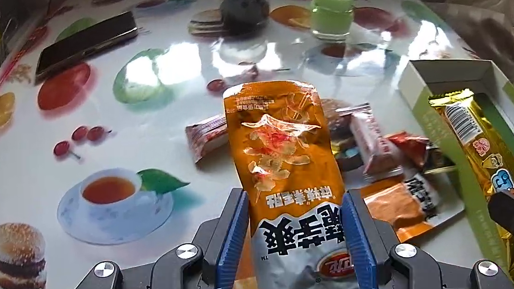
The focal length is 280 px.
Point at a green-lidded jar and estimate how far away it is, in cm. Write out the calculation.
Pixel: (331, 18)
Edge pixels: (311, 9), (353, 12)
Apparent span = sqrt((353 - 311)**2 + (12 - 9)**2) = 42 px
True span ~ 5.0 cm
Depth = focal length * true span / apparent span = 280 * 5.0 / 42 = 33.3 cm
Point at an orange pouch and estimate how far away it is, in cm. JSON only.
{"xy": [277, 126], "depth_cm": 14.0}
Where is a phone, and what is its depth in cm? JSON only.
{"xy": [64, 53], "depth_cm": 28.5}
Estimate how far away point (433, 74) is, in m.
0.289
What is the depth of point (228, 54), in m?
0.309
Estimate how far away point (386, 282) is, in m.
0.068
